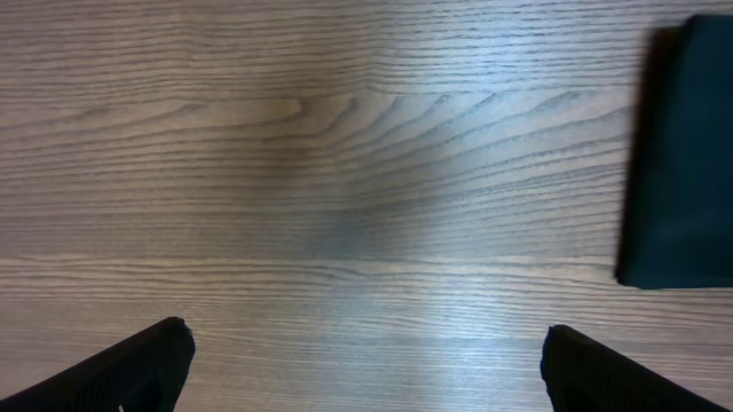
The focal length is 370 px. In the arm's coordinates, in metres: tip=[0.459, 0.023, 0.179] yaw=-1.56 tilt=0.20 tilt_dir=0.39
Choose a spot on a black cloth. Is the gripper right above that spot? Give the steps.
Black cloth: pixel (678, 227)
Where the gripper would land: (385, 186)
Offset right in the image ~ 0.209 m
Offset up in the image ~ -0.022 m
Image right, in the arm's axes = (cos(yaw), sin(yaw)) = (cos(-1.56), sin(-1.56)) = (0.011, -1.000)
Image up, in the arm's axes = (-sin(yaw), cos(yaw)) = (1.000, 0.011)
Move = offset right * image right + offset up * image up = 0.209 * (0.011, -1.000) + (-0.022) * (1.000, 0.011) = (-0.020, -0.209) m
Target = tip + move = (0.459, 0.023) + (-0.020, -0.209) = (0.439, -0.186) m
Length of the move = sqrt((-0.020)**2 + (-0.209)**2) = 0.210 m
Lined up (within 0.02 m)? 0.210 >= 0.02, so no
